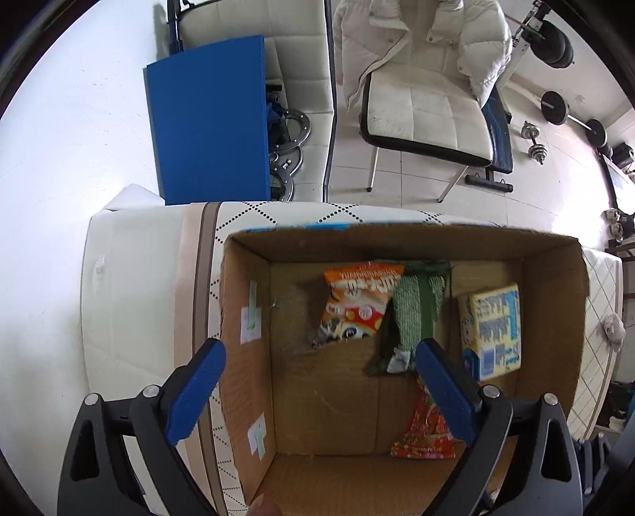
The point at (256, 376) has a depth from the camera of 0.210 meters.
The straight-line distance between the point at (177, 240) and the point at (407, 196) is 0.945 meters.
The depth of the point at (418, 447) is 0.196 meters.
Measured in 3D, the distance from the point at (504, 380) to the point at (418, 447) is 0.140 meters.
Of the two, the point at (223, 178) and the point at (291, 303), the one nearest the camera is the point at (291, 303).
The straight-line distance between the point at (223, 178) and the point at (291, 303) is 0.431 meters.
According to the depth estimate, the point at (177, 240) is 0.281 meters from the camera.
